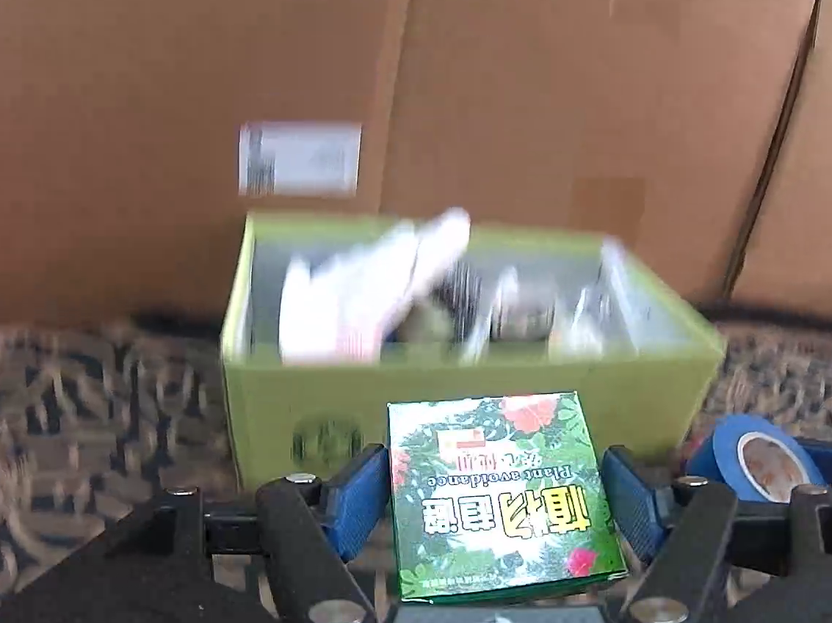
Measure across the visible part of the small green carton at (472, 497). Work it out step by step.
Physical size ≈ 5.2 cm
Opposite edges: (392, 505), (603, 486)
Size in the image = √((603 − 392)² + (505 − 486)²) = 212 px
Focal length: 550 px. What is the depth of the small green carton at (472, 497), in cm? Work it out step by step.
Distance = focal length × physical size / size in the image = 550 × 5.2 / 212 = 13.5 cm
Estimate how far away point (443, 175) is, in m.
0.363
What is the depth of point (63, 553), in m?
0.183
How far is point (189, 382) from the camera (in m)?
0.312
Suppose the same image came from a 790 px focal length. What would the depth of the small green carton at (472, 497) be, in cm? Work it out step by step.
Distance = focal length × physical size / size in the image = 790 × 5.2 / 212 = 19.4 cm
